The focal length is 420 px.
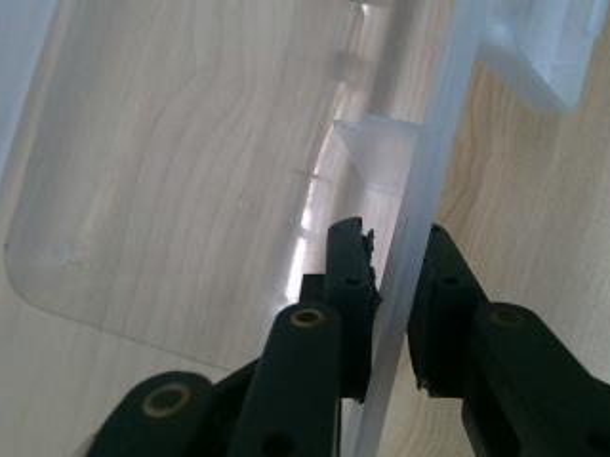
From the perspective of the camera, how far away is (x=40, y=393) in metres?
0.201

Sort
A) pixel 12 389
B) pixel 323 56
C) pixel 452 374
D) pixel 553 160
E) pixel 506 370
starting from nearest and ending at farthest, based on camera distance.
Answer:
pixel 506 370
pixel 452 374
pixel 553 160
pixel 323 56
pixel 12 389

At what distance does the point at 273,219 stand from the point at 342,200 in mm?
31

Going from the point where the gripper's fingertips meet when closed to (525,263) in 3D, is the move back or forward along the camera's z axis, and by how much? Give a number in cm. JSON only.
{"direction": "forward", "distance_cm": 4.6}

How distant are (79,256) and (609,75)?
0.795 ft

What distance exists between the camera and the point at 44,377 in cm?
20.1

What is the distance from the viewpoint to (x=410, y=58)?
173 millimetres

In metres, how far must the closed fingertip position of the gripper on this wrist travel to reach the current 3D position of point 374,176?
0.063

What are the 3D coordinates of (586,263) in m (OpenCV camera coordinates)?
(0.111, 0.014, 0.153)

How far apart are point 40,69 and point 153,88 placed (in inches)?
2.37

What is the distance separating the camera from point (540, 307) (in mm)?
156

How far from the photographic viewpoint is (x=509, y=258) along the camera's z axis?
16.0cm

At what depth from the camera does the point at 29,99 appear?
8.31 inches

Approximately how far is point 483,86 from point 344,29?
0.065 meters

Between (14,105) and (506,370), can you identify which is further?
(14,105)

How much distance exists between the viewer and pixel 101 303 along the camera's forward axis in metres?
0.197

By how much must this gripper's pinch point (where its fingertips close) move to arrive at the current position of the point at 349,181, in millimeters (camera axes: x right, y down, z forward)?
(0, -27, 63)

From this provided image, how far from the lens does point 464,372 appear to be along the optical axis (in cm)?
7.5

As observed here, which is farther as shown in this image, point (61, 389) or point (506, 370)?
point (61, 389)

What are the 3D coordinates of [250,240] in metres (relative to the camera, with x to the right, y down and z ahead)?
(-0.023, 0.005, 0.184)

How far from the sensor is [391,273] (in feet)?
0.267

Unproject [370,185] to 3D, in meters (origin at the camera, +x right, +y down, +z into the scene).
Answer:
(0.028, -0.018, 0.174)

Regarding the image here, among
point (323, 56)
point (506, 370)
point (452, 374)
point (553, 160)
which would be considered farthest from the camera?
point (323, 56)

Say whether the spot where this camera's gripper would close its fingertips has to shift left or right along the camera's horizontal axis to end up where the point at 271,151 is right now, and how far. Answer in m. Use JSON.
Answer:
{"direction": "left", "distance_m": 0.034}

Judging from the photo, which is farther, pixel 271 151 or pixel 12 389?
pixel 12 389

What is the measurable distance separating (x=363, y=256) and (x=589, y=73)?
0.140 meters

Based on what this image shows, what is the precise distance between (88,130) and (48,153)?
23 millimetres
